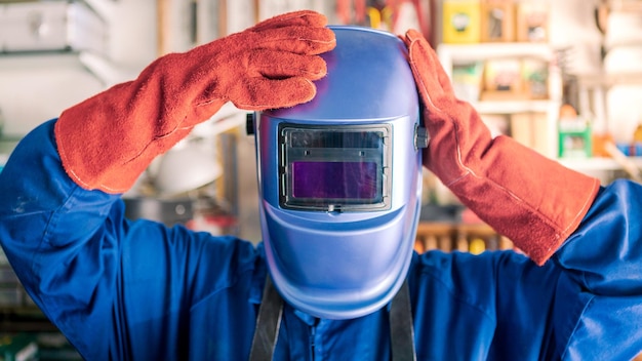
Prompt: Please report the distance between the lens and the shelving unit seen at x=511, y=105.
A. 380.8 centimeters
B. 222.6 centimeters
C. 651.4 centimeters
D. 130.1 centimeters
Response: B.

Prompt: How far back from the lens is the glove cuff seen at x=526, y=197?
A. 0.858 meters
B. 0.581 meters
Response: A.

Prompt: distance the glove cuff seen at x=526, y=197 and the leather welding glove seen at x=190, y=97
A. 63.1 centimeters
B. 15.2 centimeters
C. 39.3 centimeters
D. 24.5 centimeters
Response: C.

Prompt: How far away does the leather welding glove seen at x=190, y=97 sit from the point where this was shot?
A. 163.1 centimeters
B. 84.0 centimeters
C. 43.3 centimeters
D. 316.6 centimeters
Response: B.

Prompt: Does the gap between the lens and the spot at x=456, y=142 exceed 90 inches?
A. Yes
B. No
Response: B.

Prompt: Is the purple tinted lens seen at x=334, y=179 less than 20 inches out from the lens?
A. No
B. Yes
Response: A.

